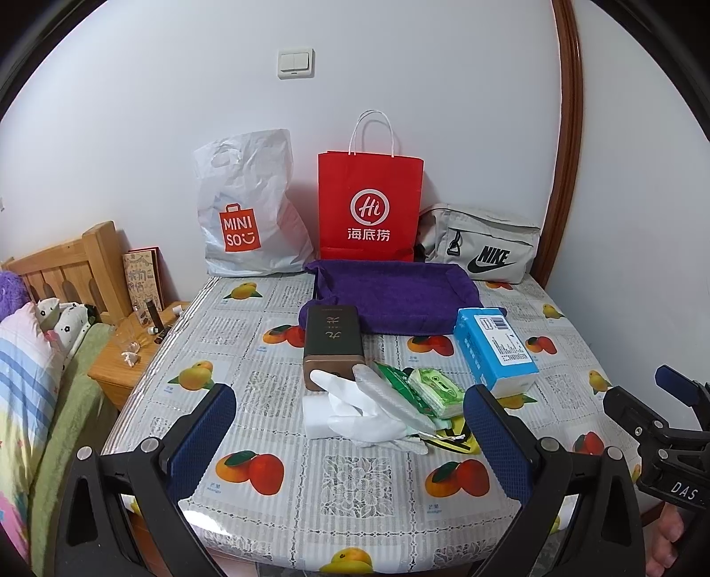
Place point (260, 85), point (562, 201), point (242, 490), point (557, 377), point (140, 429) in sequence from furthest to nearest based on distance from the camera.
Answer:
point (562, 201), point (260, 85), point (557, 377), point (140, 429), point (242, 490)

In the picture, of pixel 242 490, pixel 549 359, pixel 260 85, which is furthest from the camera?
pixel 260 85

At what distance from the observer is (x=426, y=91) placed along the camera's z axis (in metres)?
0.51

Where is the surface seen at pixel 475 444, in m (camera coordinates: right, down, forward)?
(0.149, 0.163, 0.272)

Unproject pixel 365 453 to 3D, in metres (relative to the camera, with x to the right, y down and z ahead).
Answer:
(0.018, 0.174, 0.295)

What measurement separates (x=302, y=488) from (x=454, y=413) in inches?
7.63

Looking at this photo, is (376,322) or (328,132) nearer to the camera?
(376,322)

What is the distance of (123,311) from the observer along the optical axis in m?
0.71

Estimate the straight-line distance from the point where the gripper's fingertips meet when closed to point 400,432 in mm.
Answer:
191

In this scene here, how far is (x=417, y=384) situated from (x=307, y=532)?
216 mm

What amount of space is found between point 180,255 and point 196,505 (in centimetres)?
75.4

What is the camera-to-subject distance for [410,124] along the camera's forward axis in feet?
1.85

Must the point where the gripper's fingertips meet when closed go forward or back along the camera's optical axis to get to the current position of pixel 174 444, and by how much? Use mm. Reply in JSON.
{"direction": "back", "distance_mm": 68}

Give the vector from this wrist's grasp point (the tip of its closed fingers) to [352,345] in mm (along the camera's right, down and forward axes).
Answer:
(3, 14, 229)

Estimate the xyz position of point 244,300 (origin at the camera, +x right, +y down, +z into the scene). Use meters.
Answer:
(-0.219, -0.017, 0.535)

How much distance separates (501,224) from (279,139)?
55.5cm

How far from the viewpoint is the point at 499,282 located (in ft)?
2.15

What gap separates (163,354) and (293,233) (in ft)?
1.19

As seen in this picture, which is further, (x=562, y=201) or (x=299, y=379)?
(x=562, y=201)

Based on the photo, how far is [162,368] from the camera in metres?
0.37

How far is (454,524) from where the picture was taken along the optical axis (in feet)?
0.70

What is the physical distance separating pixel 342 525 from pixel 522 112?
980 mm

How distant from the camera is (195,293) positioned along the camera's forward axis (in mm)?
821

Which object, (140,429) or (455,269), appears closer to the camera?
(140,429)

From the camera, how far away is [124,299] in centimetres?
71.1

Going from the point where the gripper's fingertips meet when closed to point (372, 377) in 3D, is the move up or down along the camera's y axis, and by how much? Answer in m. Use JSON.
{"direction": "down", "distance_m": 0.040}

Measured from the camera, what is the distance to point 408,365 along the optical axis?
417 millimetres
